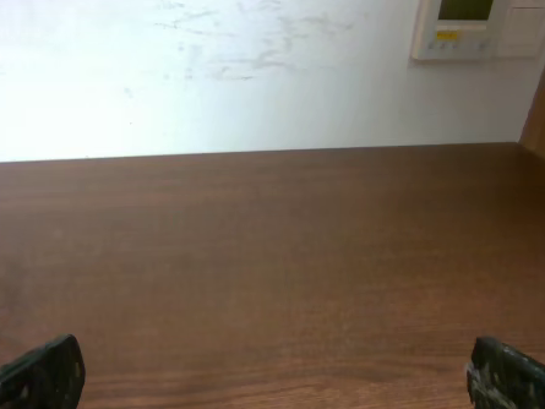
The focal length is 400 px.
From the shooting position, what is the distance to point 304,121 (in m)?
0.636

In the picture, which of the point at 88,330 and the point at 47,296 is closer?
the point at 88,330

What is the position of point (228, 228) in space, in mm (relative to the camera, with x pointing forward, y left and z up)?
(452, 50, -27)

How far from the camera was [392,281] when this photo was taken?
38.2 centimetres

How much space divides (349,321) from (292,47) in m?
0.406

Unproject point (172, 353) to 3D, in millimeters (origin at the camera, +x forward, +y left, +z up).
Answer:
(302, 77, -114)

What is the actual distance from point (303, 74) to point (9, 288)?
1.507 feet

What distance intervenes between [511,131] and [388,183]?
325 millimetres

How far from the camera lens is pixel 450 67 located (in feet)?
2.074

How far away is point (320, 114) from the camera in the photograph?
0.634 metres

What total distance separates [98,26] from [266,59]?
0.743 ft

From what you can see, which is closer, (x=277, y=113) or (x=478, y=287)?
(x=478, y=287)

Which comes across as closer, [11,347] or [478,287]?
[11,347]

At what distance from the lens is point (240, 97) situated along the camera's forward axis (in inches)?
23.58

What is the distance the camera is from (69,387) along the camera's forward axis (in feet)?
0.291

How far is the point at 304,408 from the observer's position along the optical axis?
0.266 metres

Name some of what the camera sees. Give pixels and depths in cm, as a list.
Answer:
- white control panel (488, 21): 59.8 cm

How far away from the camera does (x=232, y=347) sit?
30.8 cm
